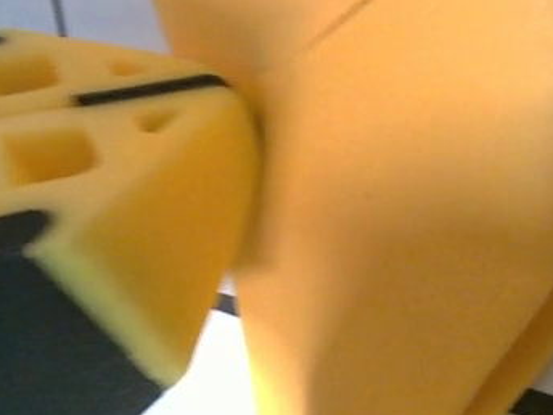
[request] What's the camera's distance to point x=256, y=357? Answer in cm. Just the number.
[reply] 11
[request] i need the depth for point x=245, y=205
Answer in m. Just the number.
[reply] 0.09
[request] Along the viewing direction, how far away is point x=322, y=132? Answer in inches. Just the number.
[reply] 3
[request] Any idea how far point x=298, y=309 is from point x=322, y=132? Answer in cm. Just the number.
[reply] 3
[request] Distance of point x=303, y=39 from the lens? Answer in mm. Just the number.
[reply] 86
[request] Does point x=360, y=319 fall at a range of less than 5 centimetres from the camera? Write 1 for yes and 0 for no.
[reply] 0
